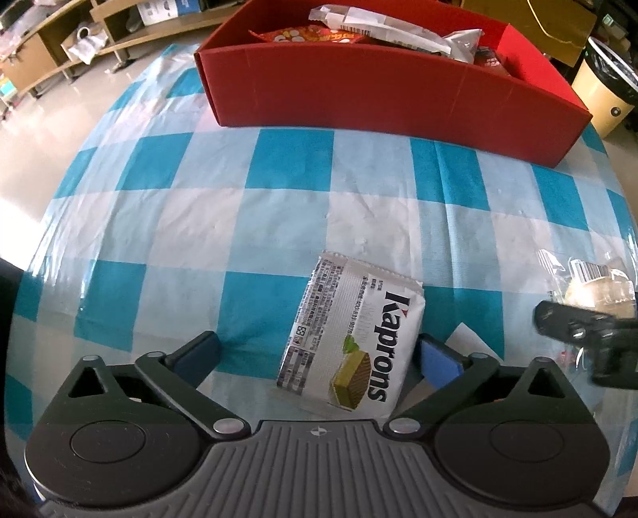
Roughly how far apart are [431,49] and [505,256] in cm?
15.3

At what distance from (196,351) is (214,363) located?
0.064 ft

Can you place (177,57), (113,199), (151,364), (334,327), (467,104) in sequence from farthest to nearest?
(177,57), (113,199), (467,104), (334,327), (151,364)

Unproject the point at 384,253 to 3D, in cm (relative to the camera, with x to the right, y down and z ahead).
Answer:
(3.6, -0.9, 16.4)

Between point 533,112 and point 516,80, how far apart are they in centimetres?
3.0

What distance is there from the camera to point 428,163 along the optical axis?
0.19 m

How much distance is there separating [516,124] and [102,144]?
346 millimetres

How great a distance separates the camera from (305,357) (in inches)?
5.08

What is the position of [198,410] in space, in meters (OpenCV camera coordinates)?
(-0.031, 0.036, 0.066)

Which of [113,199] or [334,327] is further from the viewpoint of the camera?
[113,199]

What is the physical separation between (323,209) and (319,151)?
4.7cm

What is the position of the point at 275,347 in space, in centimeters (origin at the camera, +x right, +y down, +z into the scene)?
(-2.2, 4.0, 14.8)

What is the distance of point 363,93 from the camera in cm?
16.5

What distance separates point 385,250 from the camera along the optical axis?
165 mm

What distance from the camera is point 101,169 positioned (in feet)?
0.64

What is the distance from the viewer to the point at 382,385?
0.13 meters

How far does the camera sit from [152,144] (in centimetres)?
19.9

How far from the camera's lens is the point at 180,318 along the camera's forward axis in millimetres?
153

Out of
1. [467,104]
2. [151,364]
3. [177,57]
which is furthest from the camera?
[177,57]

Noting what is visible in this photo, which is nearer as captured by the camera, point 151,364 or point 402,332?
point 151,364

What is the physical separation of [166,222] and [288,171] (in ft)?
0.28

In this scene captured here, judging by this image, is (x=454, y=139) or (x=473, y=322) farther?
(x=454, y=139)

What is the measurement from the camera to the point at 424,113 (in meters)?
0.17
